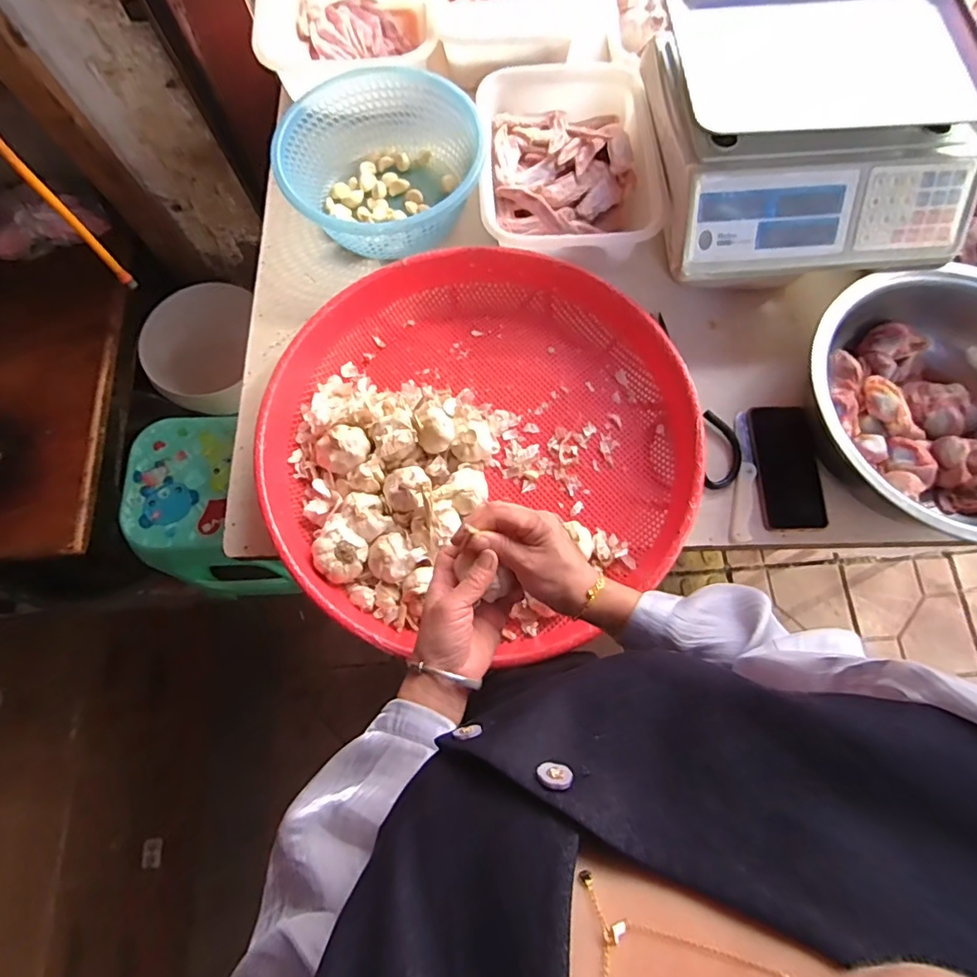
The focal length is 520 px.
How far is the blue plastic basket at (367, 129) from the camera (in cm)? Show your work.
Opposite edges: (270, 164), (482, 164)
Physical span ≈ 29.8 cm
Apparent span = 482 − 270 = 212 px
Depth = focal length × physical span / apparent span = 520 × 29.8 / 212 = 73.1 cm
